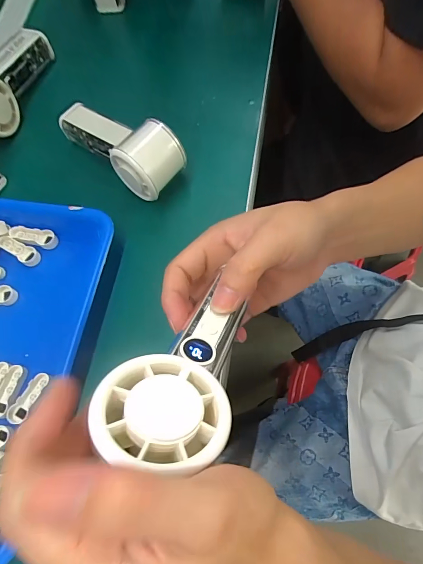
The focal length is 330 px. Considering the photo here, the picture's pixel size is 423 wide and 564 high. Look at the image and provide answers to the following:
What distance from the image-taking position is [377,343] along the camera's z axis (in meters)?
0.420

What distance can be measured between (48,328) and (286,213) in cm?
26.8

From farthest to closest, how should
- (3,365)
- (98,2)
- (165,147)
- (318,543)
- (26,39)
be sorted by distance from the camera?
(98,2) → (26,39) → (165,147) → (3,365) → (318,543)

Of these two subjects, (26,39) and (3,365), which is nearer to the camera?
(3,365)

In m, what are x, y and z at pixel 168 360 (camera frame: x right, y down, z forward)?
(-0.019, 0.039, 0.155)

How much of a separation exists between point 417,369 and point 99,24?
2.096ft

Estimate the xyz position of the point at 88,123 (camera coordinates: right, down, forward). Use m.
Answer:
(-0.129, -0.162, 0.431)

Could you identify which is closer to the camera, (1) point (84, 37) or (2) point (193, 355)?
(2) point (193, 355)

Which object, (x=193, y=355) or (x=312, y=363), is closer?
(x=193, y=355)

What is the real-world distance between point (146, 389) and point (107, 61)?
1.742ft

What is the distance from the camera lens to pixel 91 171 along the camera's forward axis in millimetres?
437

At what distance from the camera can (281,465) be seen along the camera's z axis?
1.337ft

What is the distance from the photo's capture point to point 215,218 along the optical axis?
1.427 feet

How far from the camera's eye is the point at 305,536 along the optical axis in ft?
0.424

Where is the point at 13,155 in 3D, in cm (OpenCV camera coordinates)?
(-23.0, -13.8, 47.3)

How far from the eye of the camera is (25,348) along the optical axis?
346 millimetres

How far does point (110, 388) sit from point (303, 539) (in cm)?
11.2

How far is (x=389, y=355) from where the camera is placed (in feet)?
1.304

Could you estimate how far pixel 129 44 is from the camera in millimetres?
550

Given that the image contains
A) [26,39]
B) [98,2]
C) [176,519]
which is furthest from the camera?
[98,2]

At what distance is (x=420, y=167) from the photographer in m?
0.326

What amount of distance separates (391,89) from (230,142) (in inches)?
7.34

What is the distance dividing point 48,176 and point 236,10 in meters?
0.354
